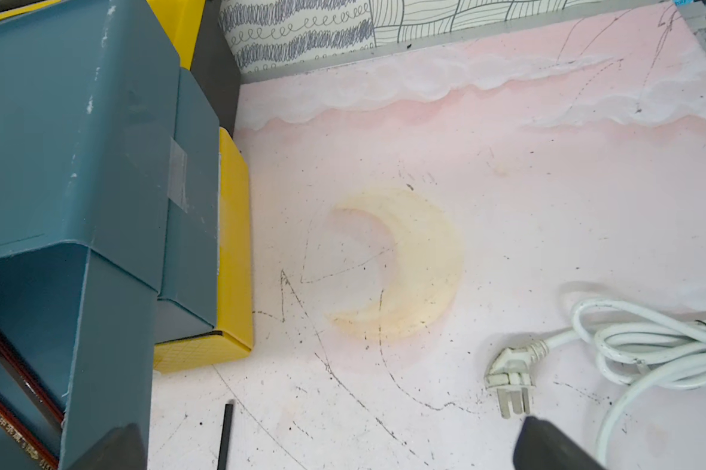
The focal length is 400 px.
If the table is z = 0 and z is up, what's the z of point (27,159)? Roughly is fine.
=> Its height is 23 centimeters.
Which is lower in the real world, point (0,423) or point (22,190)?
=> Point (0,423) is lower.
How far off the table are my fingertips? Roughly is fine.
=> The drop is 26 centimeters.
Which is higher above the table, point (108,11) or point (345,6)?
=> It's point (108,11).
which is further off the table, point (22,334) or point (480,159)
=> It's point (22,334).
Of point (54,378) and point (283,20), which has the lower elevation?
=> Point (283,20) is lower.
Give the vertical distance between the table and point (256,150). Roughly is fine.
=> It's 0 centimeters up.
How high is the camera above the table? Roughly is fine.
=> It's 36 centimeters up.
